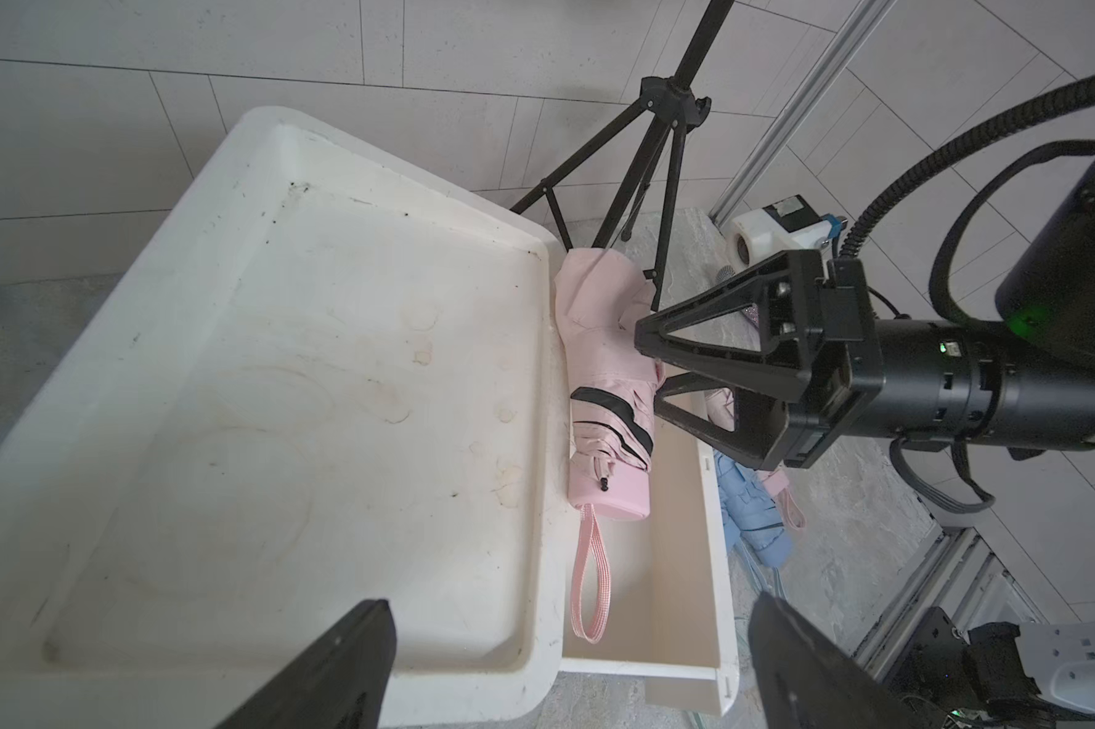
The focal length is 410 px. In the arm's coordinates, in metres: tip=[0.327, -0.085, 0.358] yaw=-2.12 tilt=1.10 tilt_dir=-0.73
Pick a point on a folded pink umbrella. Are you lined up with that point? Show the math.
Folded pink umbrella: pixel (608, 386)
Where the gripper would land if lowered straight down: (489, 644)
Error right in the image ≈ 0.050 m
Error up in the image ≈ 0.118 m
Image right, in the arm's axes = (cos(yaw), sin(yaw)) = (cos(-2.12), sin(-2.12)) = (-0.522, -0.853)
Image up, in the arm's axes = (-sin(yaw), cos(yaw)) = (0.853, -0.522)
Move = error right * image right + error up * image up = 0.050 * (-0.522, -0.853) + 0.118 * (0.853, -0.522) = (0.075, -0.104) m
Target = tip + move = (0.327, -0.085) + (0.075, -0.104) = (0.402, -0.189) m
Distance to move = sqrt(0.075^2 + (-0.104)^2) = 0.128 m
Lined up (within 0.02 m)? 0.128 >= 0.02, so no
